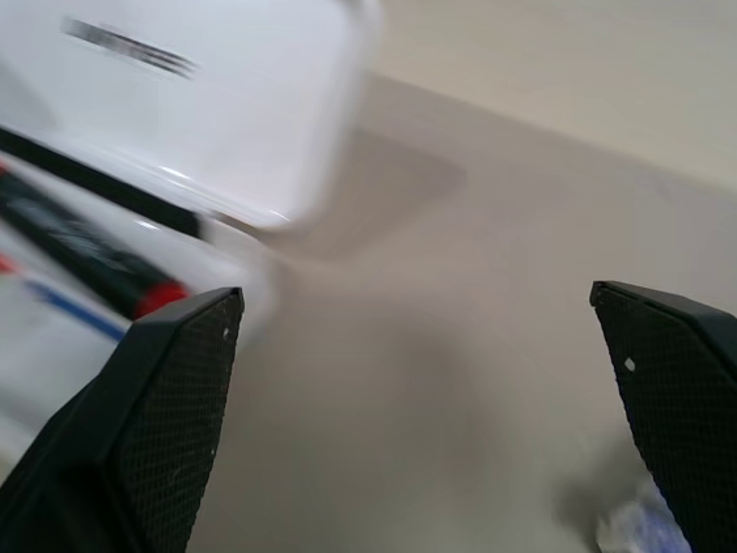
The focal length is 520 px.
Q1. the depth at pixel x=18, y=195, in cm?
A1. 18.9 centimeters from the camera.

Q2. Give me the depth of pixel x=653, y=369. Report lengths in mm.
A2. 81 millimeters, roughly.

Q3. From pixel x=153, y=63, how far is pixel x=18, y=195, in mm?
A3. ~75 millimeters

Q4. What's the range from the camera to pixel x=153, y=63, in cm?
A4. About 21.3 centimeters.

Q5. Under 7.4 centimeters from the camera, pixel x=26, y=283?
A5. no

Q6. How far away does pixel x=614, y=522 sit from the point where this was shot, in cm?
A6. Its depth is about 14.1 centimeters.

